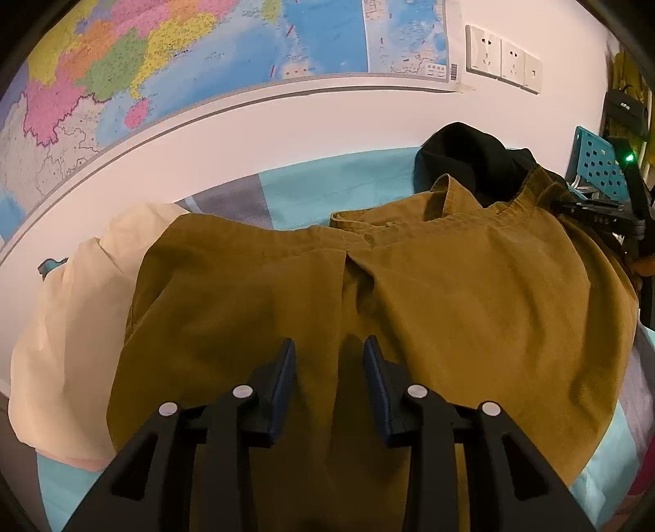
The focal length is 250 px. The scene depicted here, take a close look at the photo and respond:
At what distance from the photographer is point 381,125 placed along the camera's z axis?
0.285 meters

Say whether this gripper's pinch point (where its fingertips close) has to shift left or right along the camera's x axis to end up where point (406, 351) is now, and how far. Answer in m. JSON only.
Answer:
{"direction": "right", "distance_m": 0.038}

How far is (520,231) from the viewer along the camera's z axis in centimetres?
18.4

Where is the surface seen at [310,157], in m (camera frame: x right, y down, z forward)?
(-0.022, -0.157, 0.293)

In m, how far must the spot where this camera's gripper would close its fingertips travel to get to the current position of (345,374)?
0.022

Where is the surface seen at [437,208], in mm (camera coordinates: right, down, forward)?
(114, -77, 241)

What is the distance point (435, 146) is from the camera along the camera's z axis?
0.988 ft

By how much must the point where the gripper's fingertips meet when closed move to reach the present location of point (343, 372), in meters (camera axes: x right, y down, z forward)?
(0.007, 0.007, -0.018)

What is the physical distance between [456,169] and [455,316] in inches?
9.41

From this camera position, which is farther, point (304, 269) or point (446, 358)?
point (304, 269)

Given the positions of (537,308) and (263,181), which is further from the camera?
(263,181)

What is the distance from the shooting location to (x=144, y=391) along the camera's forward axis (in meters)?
0.091

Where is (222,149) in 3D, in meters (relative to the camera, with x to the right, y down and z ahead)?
(-0.123, -0.154, 0.247)

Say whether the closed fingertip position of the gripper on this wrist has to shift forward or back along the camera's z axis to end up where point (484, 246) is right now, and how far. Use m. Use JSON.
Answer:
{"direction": "forward", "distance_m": 0.035}

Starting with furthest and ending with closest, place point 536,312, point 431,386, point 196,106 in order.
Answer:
point 196,106 → point 536,312 → point 431,386

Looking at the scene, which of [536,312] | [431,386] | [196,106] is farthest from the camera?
[196,106]

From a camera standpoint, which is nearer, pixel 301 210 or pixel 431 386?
pixel 431 386

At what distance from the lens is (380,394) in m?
0.081

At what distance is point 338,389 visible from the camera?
107 millimetres

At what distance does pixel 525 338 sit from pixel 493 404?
0.089m

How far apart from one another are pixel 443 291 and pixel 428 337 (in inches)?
1.43

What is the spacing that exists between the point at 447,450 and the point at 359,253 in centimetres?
12.8

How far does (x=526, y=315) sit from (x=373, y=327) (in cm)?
10.8

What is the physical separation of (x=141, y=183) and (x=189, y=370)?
10.35 inches

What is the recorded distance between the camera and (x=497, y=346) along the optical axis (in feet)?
0.383

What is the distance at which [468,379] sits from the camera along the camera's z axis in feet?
0.346

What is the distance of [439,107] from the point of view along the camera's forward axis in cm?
28.0
